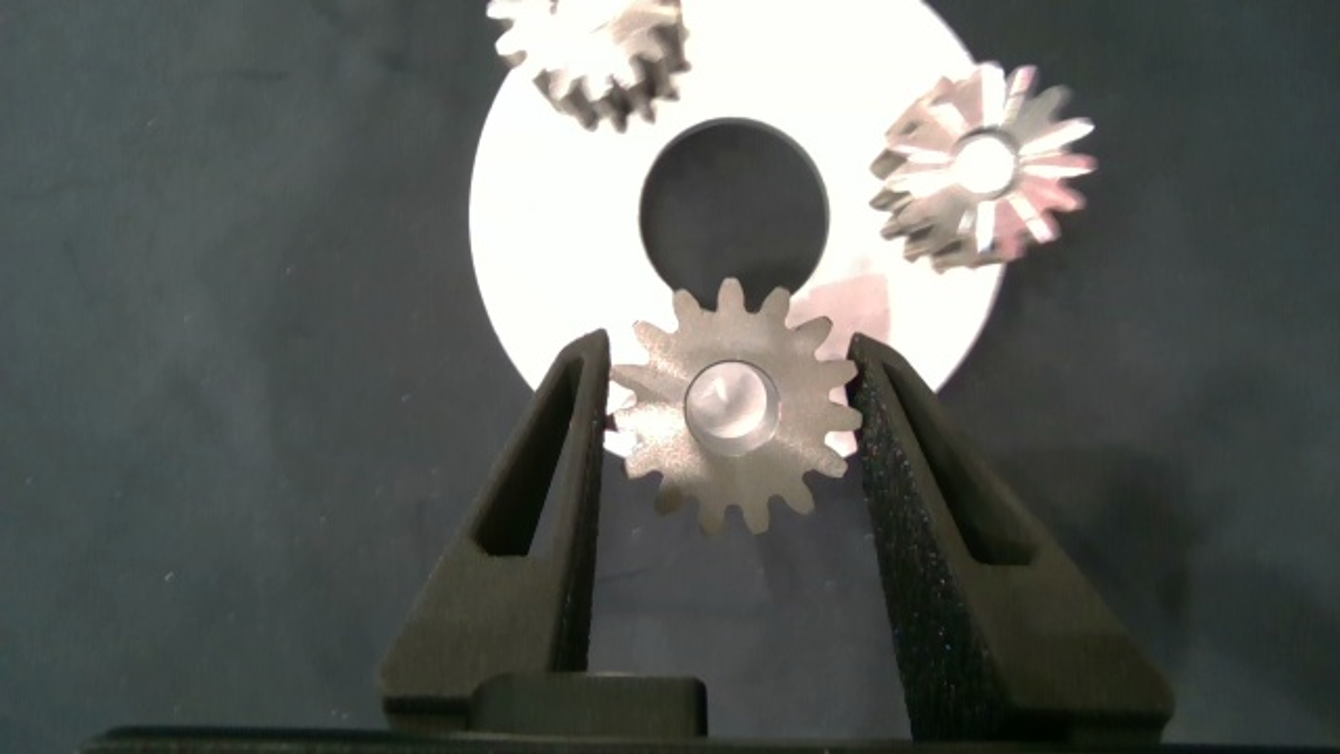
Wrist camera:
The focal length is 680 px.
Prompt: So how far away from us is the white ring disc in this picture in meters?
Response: Around 0.181 m.

